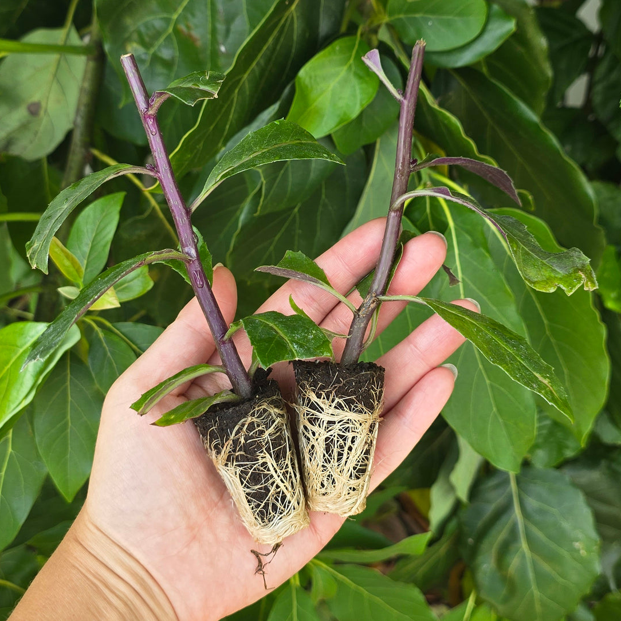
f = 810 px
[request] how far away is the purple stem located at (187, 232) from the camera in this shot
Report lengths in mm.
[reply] 269 mm
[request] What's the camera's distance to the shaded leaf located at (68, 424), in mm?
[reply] 334 mm
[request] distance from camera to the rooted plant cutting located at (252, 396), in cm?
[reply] 29.5 cm
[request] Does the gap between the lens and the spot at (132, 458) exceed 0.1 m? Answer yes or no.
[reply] yes
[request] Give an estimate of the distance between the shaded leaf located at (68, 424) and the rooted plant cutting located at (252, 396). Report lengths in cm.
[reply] 9.0 cm
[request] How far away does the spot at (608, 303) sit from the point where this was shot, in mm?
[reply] 412 mm
